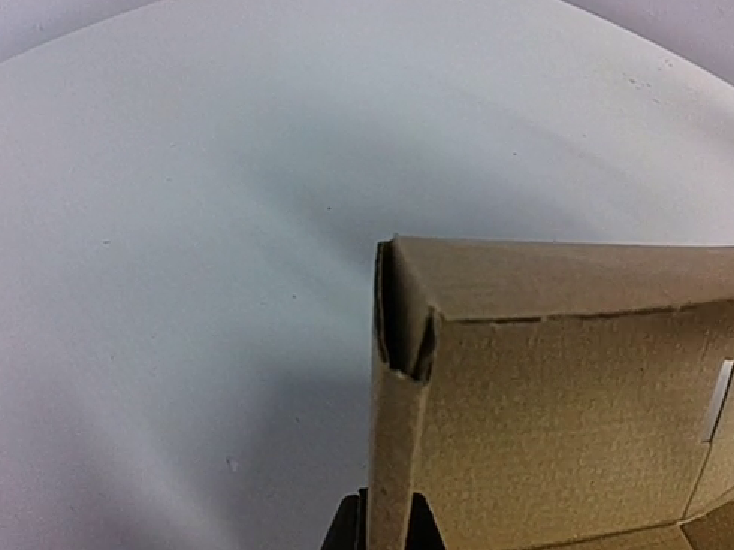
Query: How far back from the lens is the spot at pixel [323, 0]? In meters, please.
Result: 0.446 meters
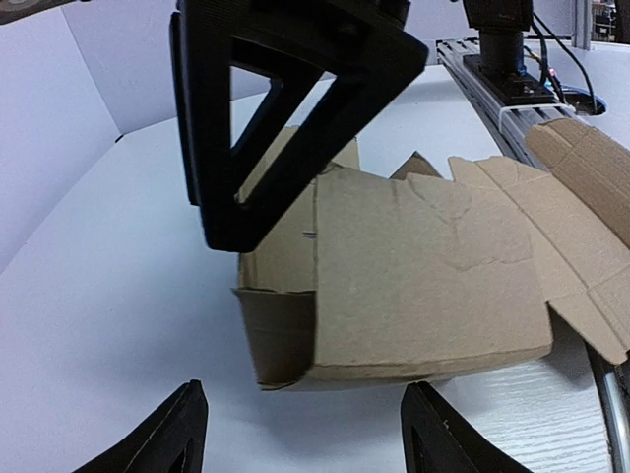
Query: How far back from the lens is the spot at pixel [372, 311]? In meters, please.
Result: 0.085 meters
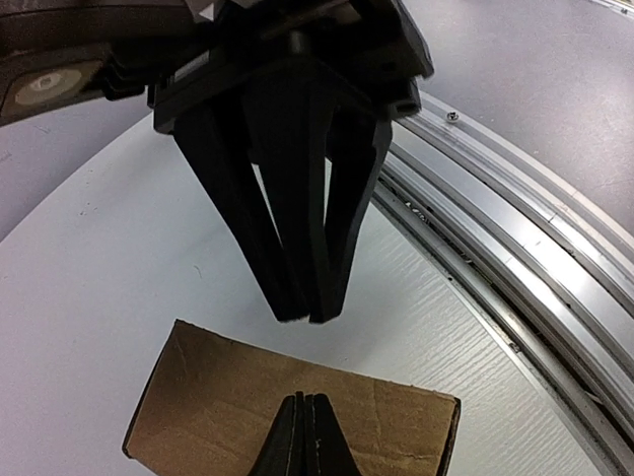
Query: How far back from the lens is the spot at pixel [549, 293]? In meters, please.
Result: 0.174 meters
